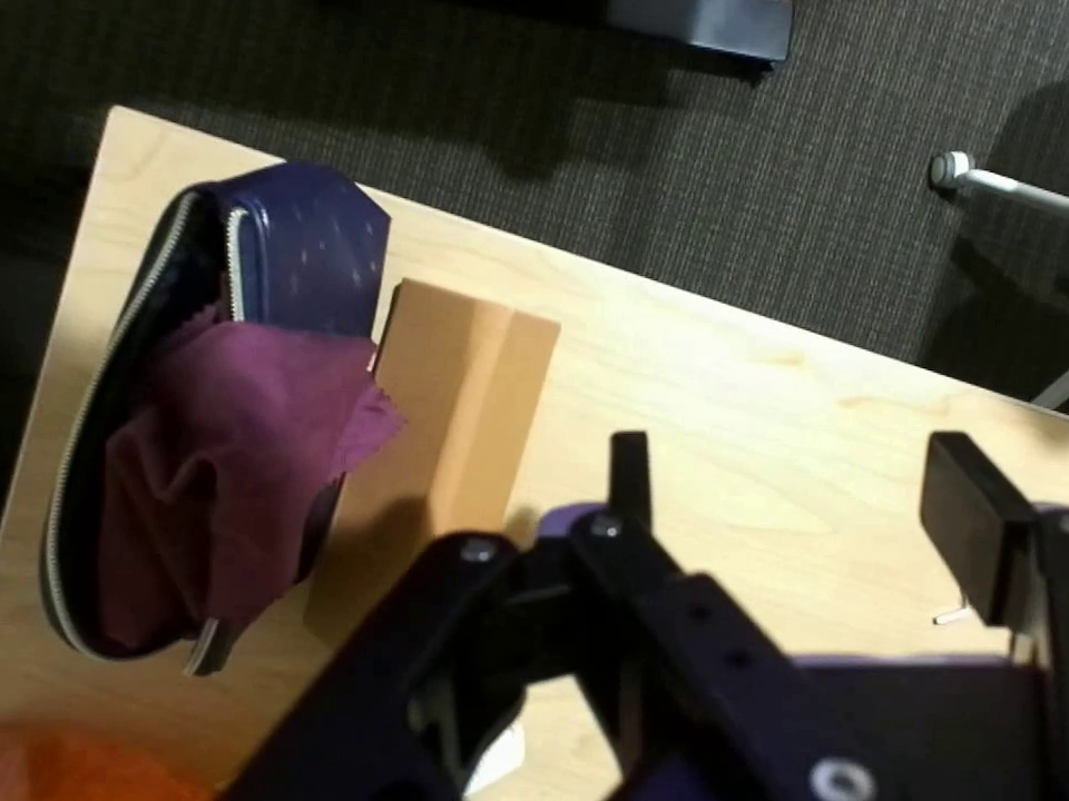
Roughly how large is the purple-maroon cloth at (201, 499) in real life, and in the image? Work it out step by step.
Physical span ≈ 12.2 cm
Edge pixels: (108, 637), (315, 334)
Span in pixels = sqrt((315 - 108)^2 + (637 - 334)^2) = 367 px
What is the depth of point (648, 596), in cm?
9.9
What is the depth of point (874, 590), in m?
0.418
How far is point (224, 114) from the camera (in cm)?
104.0
